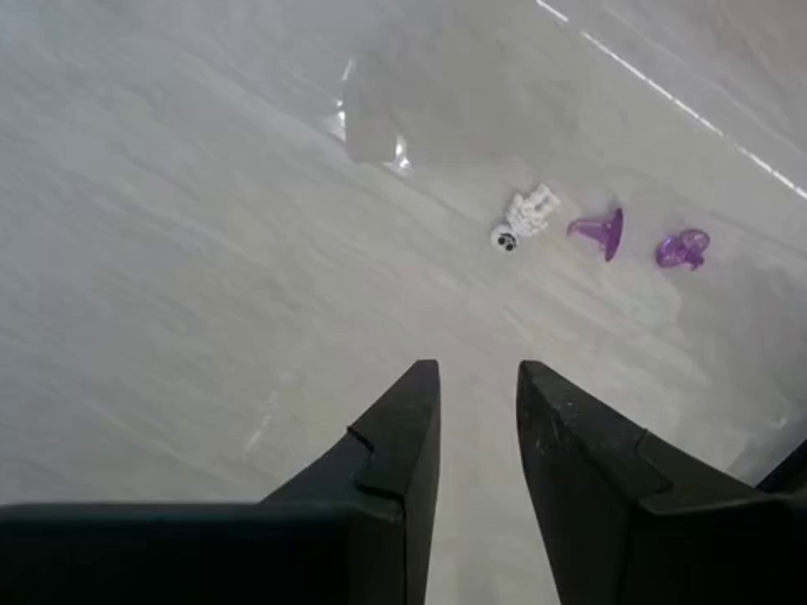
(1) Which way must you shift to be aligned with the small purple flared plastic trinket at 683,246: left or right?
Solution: right
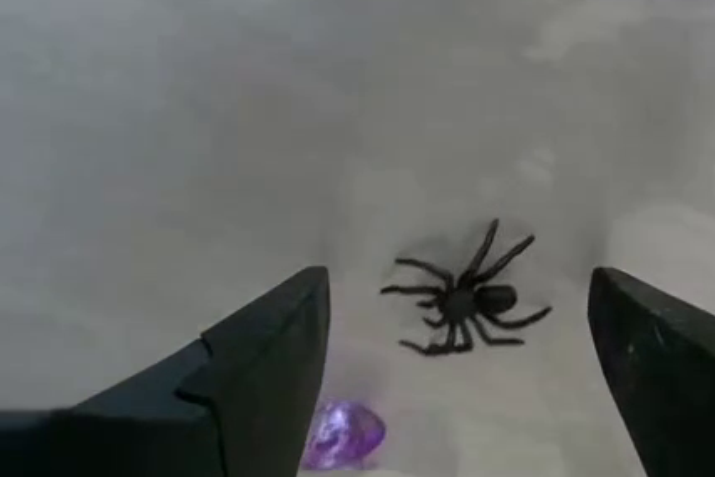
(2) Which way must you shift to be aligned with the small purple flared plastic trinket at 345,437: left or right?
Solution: left
